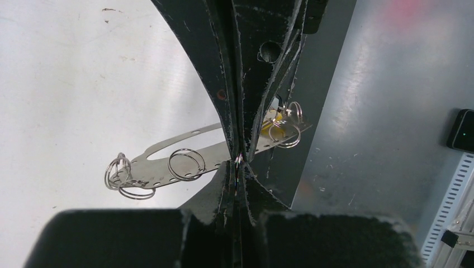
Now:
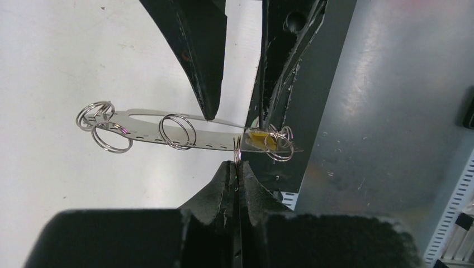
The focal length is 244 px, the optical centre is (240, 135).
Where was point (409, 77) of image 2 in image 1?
[397, 98]
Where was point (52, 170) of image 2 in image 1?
[44, 178]
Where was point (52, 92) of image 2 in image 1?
[49, 100]
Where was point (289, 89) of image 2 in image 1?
[284, 106]
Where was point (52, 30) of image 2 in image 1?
[54, 41]
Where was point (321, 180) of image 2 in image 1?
[313, 195]
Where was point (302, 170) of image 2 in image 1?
[294, 185]
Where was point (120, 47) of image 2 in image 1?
[121, 59]
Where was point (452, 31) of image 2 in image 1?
[435, 57]
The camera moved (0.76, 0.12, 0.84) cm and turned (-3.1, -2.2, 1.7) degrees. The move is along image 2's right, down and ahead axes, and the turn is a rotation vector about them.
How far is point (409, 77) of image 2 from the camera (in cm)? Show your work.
In image 1: (397, 98)
Lens distortion: small
With the camera's turn undone = (397, 98) rotated by (3.1, 2.2, -1.7) degrees = (411, 78)
Parallax in x = 411 - 409 = 2 px, too small to triangulate
Depth ≈ 41.8 cm
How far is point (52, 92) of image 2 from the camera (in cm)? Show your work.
In image 1: (49, 100)
Lens distortion: small
With the camera's turn undone = (49, 100) rotated by (3.1, 2.2, -1.7) degrees = (61, 93)
Parallax in x = 61 - 52 = 9 px, too small to triangulate
Depth ≈ 35.4 cm
